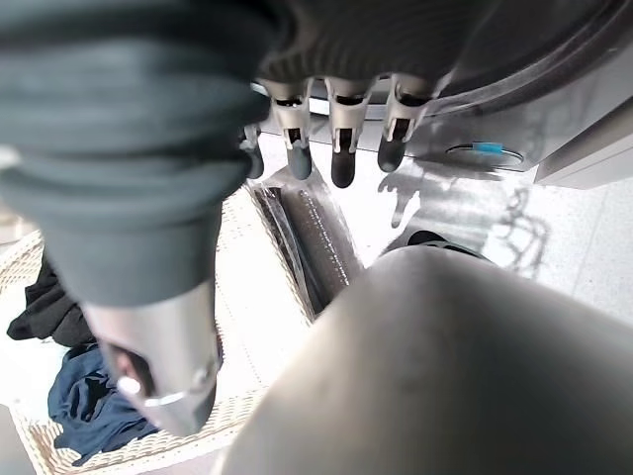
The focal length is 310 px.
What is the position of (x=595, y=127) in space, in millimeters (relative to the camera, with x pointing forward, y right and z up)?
(326, 310, 132)

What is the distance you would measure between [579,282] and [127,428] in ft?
2.338

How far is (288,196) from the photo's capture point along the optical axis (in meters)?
0.642

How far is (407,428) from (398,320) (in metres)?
0.055

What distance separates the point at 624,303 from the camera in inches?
19.60

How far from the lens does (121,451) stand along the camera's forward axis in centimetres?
42.8

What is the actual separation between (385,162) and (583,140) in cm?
33.8

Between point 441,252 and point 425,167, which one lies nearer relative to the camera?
point 441,252

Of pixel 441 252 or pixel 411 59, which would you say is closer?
pixel 411 59

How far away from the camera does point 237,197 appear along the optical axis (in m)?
0.381

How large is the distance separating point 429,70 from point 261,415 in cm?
12.0

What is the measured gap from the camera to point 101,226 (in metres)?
0.045

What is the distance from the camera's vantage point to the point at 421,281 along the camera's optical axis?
0.520 ft

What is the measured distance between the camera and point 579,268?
1.688ft

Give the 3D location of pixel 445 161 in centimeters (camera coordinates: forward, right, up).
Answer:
(54.0, 24.8, 15.6)

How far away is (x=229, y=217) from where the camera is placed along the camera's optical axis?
39.4cm

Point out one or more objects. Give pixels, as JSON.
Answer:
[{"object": "navy garment", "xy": [83, 405]}]

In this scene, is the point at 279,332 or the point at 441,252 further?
the point at 279,332
